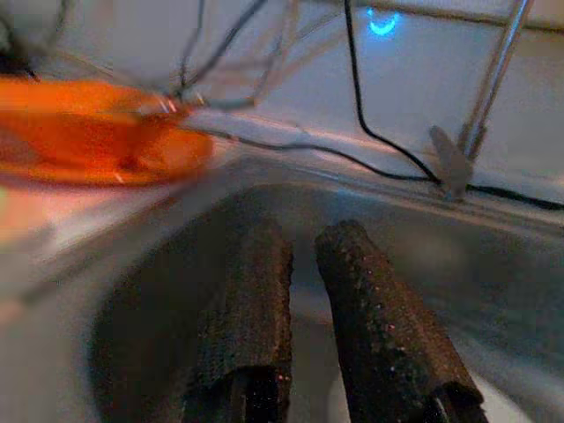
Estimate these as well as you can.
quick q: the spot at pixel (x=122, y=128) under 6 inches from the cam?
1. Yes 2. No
2. No
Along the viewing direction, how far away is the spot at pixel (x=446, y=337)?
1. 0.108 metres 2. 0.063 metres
2. 0.063 metres
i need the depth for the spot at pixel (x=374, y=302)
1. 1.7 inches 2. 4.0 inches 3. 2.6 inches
3. 2.6 inches
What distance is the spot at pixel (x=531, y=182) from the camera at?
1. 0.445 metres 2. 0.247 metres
1. 0.445 metres
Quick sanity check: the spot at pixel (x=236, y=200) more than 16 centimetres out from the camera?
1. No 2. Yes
2. Yes
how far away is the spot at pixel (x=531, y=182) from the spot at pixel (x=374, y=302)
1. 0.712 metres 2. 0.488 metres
2. 0.488 metres
